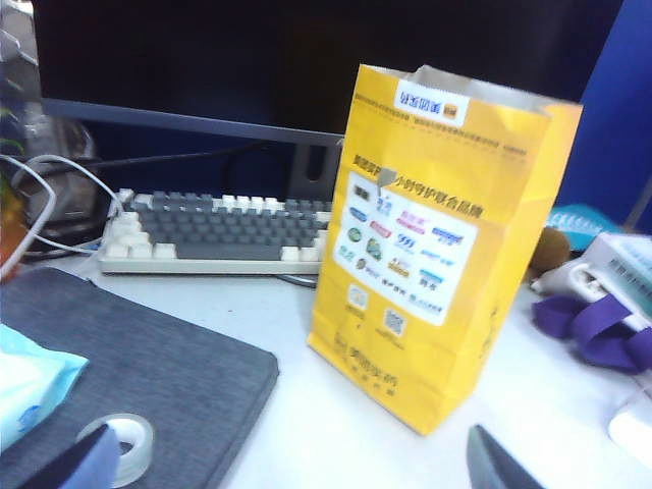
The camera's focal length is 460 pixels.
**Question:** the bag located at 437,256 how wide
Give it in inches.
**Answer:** 6.5 inches

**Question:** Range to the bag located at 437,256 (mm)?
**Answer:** 334 millimetres

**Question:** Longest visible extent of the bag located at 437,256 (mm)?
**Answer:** 293 millimetres

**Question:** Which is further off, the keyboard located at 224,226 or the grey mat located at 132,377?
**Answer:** The keyboard

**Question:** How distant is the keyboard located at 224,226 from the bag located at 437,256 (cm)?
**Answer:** 32.5 centimetres

